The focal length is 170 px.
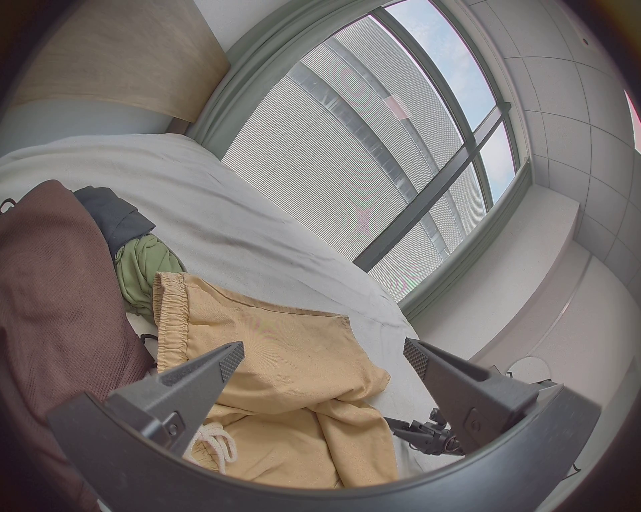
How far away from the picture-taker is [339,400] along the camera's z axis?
0.227m

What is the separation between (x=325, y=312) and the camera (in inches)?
18.02

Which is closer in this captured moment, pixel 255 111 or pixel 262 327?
pixel 262 327

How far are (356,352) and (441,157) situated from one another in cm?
172.0

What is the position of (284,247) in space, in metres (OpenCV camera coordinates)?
(-0.126, -0.029, 0.612)

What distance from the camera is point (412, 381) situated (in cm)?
50.1

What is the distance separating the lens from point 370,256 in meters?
1.481

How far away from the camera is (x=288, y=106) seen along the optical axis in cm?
86.2

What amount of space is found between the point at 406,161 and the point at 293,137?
893 mm

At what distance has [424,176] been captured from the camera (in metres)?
1.297

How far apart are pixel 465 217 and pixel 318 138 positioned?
5.420 ft

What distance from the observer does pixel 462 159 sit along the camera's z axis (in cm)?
115.4

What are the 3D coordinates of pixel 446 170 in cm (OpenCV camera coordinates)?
(114.0, -77.8, 125.2)

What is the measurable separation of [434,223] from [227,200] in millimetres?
1651

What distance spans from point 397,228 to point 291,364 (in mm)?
1431

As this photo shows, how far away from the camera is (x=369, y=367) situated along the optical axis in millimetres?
356

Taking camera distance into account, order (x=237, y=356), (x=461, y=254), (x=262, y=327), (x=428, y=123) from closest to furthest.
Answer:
(x=237, y=356) → (x=262, y=327) → (x=428, y=123) → (x=461, y=254)

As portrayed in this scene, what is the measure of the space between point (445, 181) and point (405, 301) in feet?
4.093

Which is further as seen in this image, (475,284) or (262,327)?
(475,284)

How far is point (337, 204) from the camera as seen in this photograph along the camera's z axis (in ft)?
4.175

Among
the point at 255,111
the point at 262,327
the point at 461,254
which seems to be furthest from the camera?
the point at 461,254

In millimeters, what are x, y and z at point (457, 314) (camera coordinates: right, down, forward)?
(1538, 655, 1559)

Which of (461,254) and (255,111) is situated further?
(461,254)
